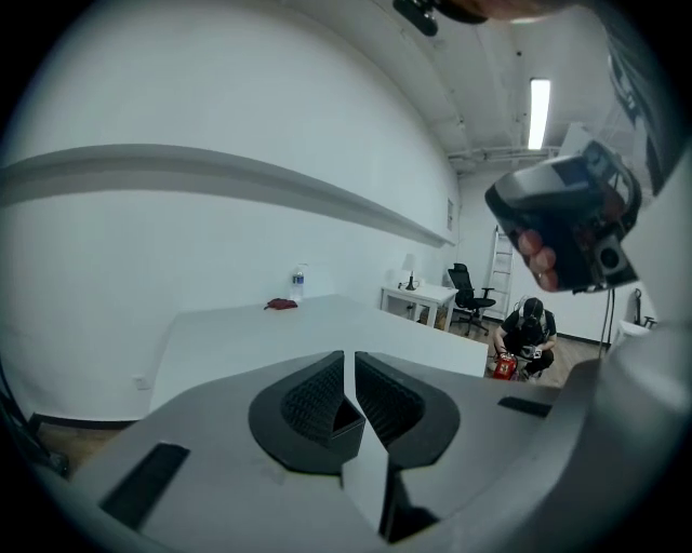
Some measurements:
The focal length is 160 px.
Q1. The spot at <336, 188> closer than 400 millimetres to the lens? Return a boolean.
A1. False

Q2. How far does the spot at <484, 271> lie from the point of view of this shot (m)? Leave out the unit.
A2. 2.530

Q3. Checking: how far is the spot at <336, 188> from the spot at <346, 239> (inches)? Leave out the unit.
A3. 13.5

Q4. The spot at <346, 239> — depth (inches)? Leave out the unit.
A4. 41.6

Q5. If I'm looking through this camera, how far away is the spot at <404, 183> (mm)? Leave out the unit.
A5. 1225

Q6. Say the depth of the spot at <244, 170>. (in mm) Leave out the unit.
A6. 568

